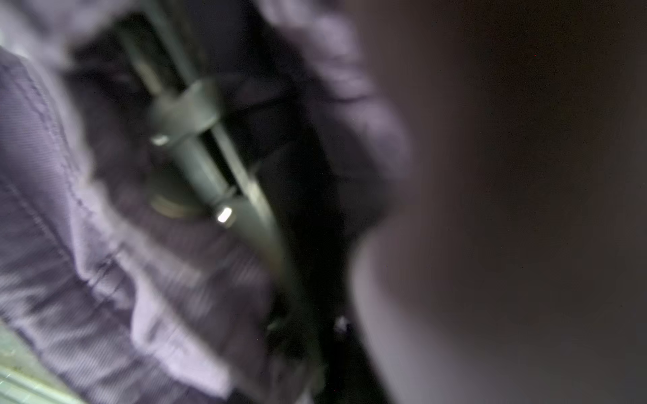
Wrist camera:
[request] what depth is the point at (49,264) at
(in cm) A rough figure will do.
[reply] I'd estimate 10 centimetres.
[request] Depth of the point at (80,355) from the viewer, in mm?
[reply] Roughly 104 millimetres from the viewpoint.
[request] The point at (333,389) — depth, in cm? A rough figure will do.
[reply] The depth is 8 centimetres.
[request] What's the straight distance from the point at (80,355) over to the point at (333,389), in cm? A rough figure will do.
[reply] I'd say 12 centimetres.
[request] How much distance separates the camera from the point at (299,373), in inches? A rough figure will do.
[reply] Roughly 3 inches.
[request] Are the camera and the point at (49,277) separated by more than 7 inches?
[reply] no
